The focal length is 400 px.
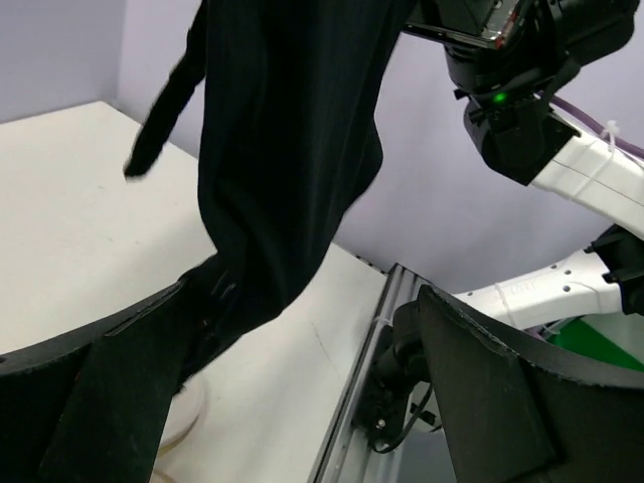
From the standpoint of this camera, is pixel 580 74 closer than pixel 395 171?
Yes

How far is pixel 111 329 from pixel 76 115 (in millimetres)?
828

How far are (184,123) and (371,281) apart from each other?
0.516 meters

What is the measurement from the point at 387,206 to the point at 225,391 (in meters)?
0.463

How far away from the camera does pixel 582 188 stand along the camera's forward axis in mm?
346

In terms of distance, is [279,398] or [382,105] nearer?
[279,398]

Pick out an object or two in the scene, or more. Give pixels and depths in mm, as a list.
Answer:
- bra (282, 151): 122 mm

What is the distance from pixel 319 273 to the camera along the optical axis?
71.7cm

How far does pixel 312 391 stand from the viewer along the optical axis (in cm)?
53.5

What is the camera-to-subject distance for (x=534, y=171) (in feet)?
1.094

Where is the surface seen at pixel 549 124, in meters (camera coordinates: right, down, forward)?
(0.184, -0.096, 0.312)

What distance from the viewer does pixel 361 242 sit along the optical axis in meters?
0.836

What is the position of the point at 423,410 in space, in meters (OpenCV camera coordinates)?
(0.144, 0.233, 0.549)

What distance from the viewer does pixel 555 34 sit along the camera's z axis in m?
0.267

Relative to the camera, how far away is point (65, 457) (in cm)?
7.7

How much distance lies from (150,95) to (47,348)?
886mm

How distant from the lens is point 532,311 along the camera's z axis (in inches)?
17.54

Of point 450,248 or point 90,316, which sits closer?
point 90,316
